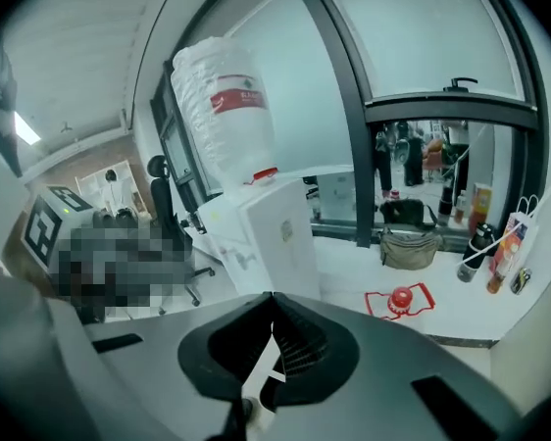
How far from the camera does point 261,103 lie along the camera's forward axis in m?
0.351

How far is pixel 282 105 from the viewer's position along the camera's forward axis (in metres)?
0.752

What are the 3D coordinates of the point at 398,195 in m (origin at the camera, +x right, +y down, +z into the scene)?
(0.702, -0.142, 0.700)

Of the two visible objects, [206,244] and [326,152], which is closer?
[326,152]

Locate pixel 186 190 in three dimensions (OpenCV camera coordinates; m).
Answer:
(-1.481, -0.500, 2.227)

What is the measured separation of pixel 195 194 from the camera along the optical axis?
216.8cm

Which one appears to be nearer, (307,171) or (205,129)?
(205,129)

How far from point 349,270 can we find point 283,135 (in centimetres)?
85.9

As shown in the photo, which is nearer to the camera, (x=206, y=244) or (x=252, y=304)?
(x=252, y=304)

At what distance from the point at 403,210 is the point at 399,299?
65.5 cm

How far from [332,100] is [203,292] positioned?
175.9cm

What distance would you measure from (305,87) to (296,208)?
691mm

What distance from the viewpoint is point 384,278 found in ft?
1.779

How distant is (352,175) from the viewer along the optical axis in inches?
31.48

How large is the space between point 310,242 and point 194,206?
234.5cm

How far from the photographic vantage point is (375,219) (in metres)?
0.861

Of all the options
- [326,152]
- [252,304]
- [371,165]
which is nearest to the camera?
[252,304]

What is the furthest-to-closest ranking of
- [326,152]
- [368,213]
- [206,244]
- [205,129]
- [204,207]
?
1. [206,244]
2. [326,152]
3. [368,213]
4. [204,207]
5. [205,129]

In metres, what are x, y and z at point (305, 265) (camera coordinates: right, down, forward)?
(0.120, 0.178, 0.572)

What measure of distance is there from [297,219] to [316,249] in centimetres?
45.4

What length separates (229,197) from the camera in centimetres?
45.3

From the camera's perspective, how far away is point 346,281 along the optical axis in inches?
24.50

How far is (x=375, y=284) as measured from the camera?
54.3 centimetres
